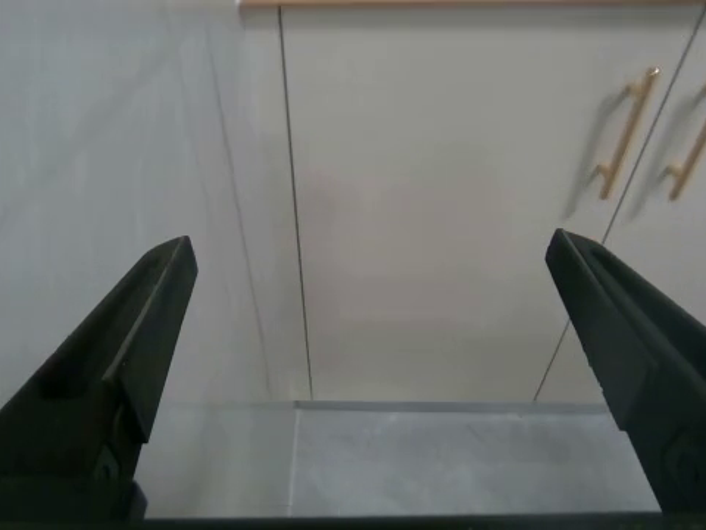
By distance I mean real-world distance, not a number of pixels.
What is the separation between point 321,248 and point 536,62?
312mm

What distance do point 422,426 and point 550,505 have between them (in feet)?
0.834

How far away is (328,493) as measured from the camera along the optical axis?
84.4cm

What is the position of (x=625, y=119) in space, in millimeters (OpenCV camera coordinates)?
(290, -154, 515)

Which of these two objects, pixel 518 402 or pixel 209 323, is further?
pixel 518 402

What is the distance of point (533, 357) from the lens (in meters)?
0.776

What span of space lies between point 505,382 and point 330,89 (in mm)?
580

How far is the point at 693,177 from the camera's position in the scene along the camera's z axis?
564 mm

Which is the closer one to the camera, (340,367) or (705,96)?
(705,96)

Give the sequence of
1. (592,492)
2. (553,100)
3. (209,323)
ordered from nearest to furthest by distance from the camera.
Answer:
(209,323), (553,100), (592,492)

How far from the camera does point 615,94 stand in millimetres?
495

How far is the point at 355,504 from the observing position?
830 mm

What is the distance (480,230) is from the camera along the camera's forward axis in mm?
603

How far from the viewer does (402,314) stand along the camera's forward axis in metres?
0.696

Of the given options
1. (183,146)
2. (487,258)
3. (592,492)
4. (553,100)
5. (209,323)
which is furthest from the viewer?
(592,492)

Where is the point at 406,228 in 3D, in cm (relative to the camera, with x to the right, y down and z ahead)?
(6.6, -4.5, 59.5)

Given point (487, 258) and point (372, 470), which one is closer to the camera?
point (487, 258)

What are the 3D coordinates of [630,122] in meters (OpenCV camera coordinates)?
(0.286, -0.147, 0.500)

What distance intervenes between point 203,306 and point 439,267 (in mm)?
366

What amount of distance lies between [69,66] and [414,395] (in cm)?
74.6

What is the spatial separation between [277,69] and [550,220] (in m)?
0.371

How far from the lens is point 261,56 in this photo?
447 millimetres

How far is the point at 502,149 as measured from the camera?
1.738 ft
